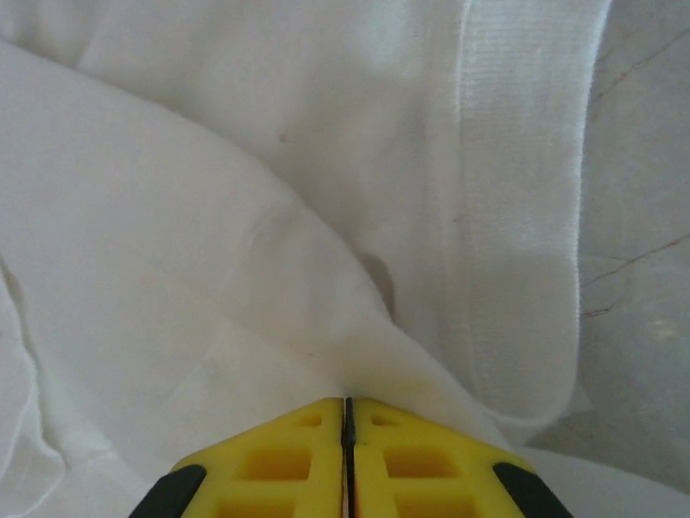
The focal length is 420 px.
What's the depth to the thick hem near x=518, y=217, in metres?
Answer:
about 0.085 m
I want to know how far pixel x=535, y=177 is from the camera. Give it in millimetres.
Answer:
about 82 mm
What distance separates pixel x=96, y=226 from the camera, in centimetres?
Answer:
about 12.0 cm
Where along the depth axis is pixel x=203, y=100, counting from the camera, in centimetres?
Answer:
about 10.4 cm
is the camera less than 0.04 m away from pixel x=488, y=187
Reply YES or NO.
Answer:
NO
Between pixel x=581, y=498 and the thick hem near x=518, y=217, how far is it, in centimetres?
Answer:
about 6.5 cm
